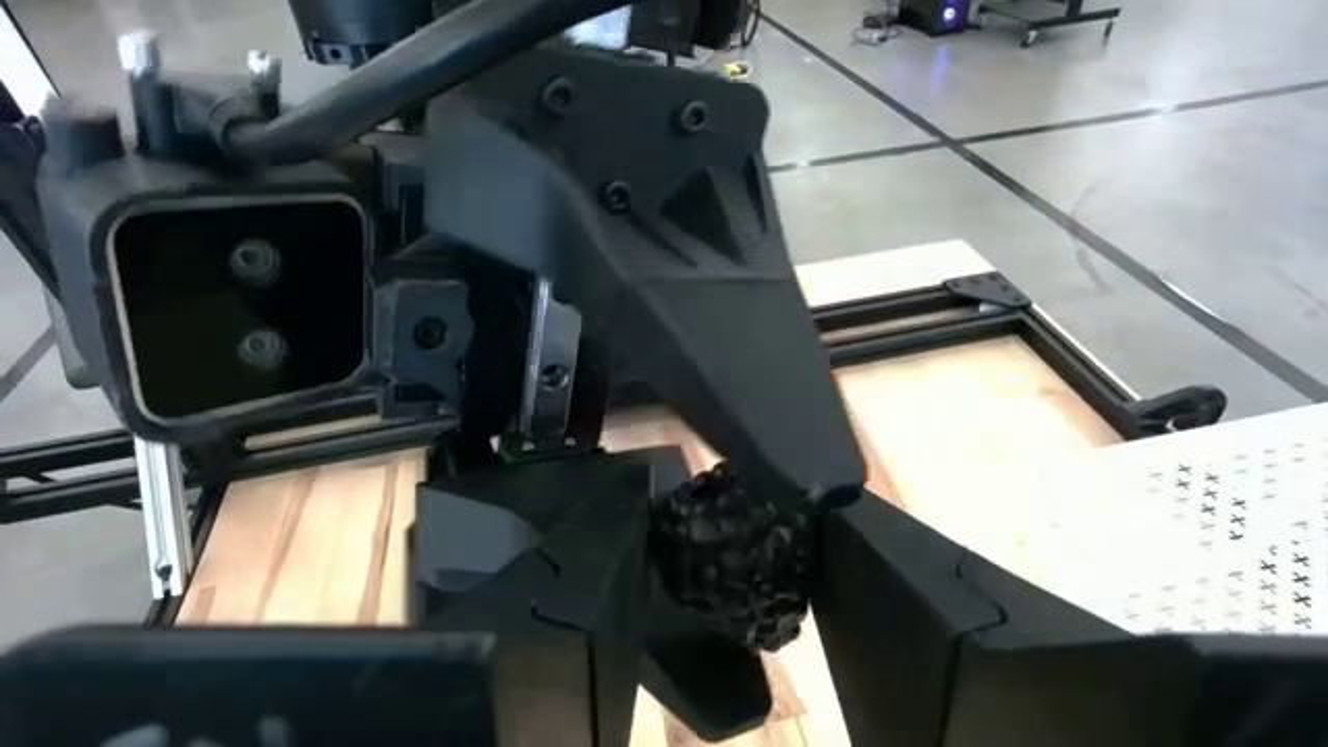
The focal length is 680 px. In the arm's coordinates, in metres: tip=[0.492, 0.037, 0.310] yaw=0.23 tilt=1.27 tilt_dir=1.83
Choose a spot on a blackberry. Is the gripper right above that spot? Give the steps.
Blackberry: pixel (727, 559)
Going straight down, the gripper lands at: (730, 491)
Offset right in the picture ≈ -0.001 m
Offset up in the picture ≈ -0.021 m
Picture right, in the arm's axes = (cos(yaw), sin(yaw)) = (cos(0.23), sin(0.23)) = (0.974, 0.228)
Picture up, in the arm's axes = (-sin(yaw), cos(yaw)) = (-0.228, 0.974)
Move = offset right · picture right + offset up · picture up = -0.001 · (0.974, 0.228) + (-0.021) · (-0.228, 0.974) = (0.004, -0.021) m
Target = tip + move = (0.492, 0.037) + (0.004, -0.021) = (0.496, 0.016) m
Distance to move = √(0.004² + (-0.021)²) = 0.021 m
Lined up (within 0.02 m)? 0.021 ≥ 0.02, so no
